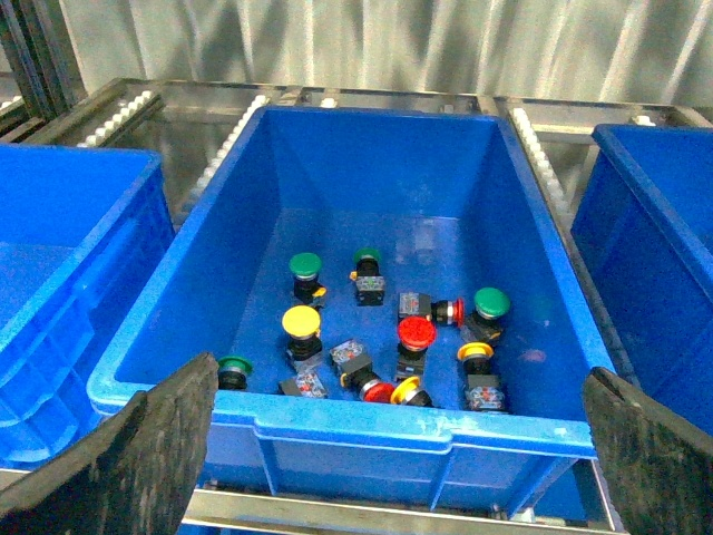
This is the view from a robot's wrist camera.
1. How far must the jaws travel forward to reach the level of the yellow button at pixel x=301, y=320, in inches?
12.1 in
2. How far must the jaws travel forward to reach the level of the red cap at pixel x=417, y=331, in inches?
11.9 in
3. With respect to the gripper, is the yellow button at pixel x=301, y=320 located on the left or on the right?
left
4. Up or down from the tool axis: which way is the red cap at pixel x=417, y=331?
down
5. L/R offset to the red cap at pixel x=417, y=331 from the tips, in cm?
5.6 cm right
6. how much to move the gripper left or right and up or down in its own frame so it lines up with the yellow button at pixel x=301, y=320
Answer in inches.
2.6 in left, 8.3 in down
